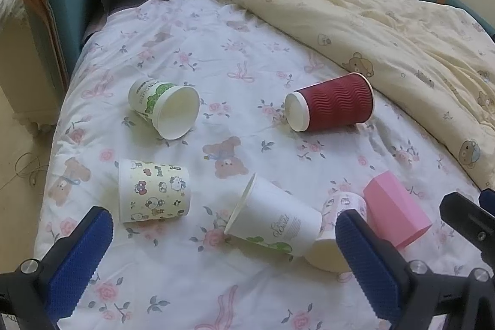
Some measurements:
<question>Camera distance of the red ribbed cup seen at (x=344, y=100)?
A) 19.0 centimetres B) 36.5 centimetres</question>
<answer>B</answer>
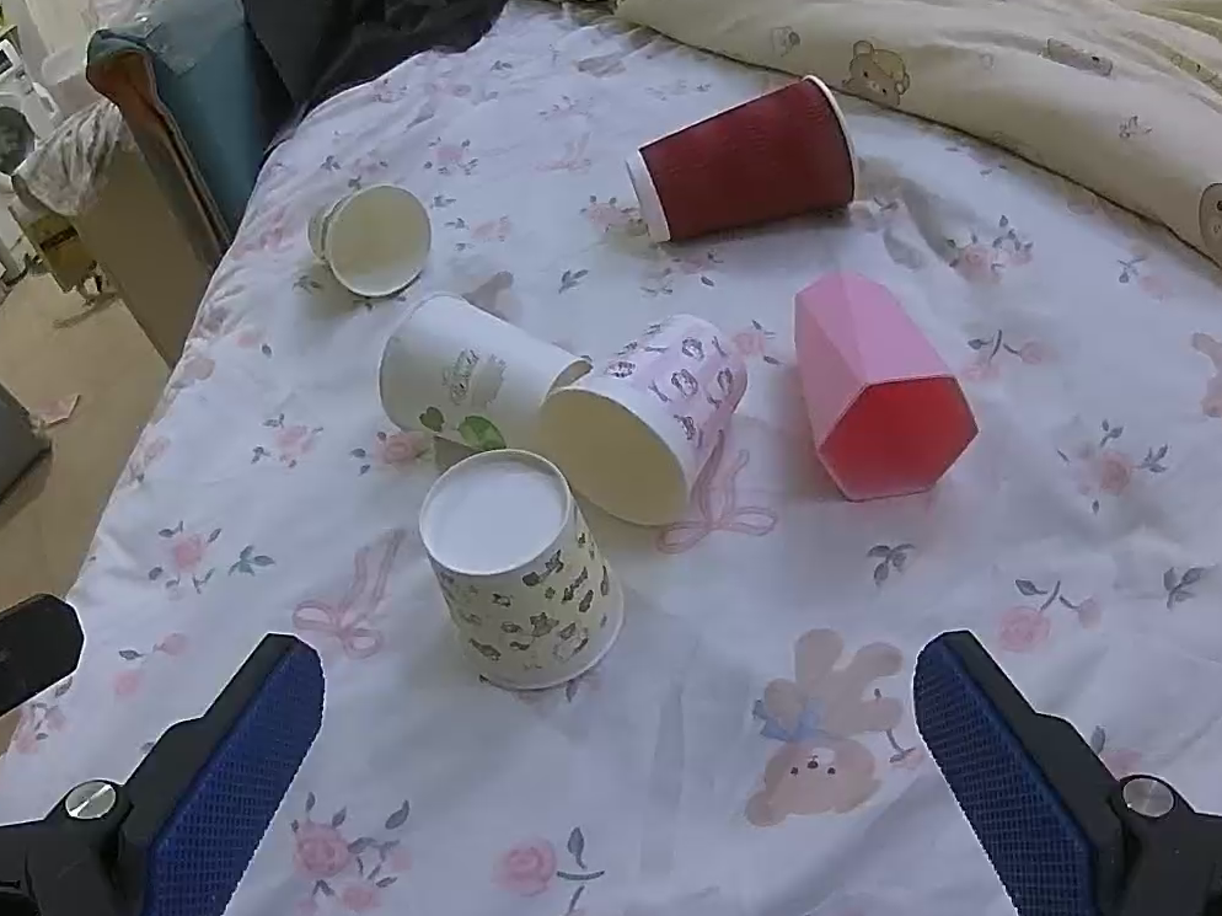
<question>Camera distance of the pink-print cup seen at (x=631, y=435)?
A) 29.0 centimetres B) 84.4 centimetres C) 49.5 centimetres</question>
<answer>A</answer>
